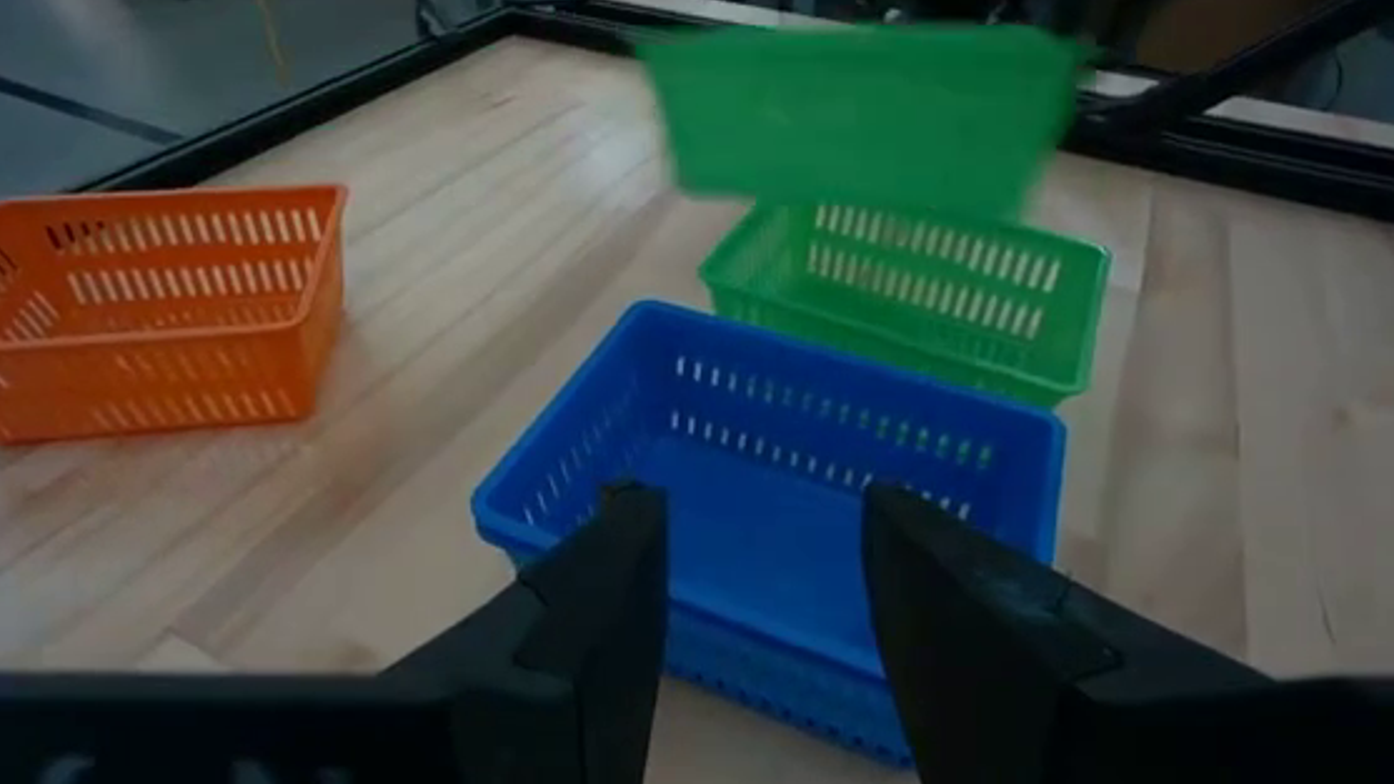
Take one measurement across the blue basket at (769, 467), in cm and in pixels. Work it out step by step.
Actual size ≈ 11.9 cm
Edge pixels: (701, 683), (832, 355)
Size in the image = sqrt((832 - 701)^2 + (683 - 355)^2) = 353 px
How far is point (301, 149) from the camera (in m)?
0.53
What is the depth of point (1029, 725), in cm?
6.4
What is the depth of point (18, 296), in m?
0.36
